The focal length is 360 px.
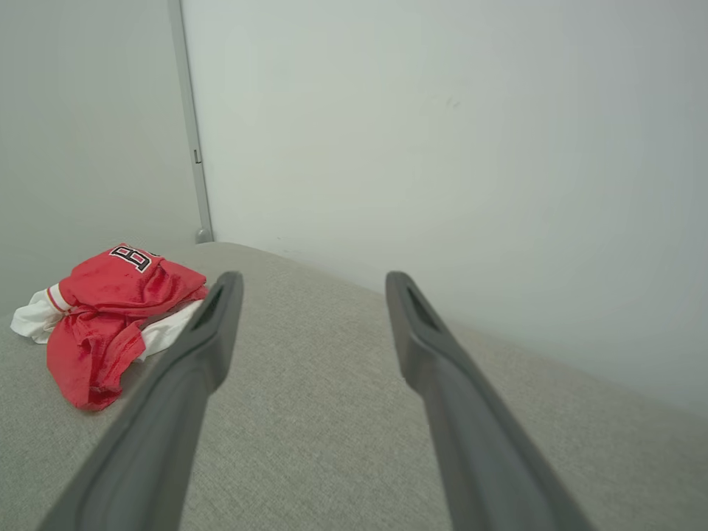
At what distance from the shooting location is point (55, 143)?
24.64 inches

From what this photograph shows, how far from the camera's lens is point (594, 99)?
46.6 centimetres

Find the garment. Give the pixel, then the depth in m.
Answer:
(111, 310), 0.350 m

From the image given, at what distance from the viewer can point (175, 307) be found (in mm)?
400

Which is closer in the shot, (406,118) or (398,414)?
(398,414)

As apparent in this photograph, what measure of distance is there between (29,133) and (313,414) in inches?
28.90

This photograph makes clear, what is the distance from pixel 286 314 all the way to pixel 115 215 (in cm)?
59.1

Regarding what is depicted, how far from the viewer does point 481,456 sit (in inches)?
2.50

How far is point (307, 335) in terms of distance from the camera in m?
0.41

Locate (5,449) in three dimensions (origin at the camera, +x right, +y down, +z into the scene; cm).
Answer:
(-29.1, 15.6, 25.8)

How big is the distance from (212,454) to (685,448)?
1.321 ft

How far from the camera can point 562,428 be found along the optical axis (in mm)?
333

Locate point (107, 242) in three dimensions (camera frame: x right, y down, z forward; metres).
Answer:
(-0.571, -0.054, 0.766)

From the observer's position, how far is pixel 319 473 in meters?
0.27

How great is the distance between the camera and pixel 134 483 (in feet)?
0.17

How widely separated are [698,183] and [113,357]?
65.6cm

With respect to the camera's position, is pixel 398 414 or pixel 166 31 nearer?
pixel 398 414

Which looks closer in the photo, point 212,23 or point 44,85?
point 44,85
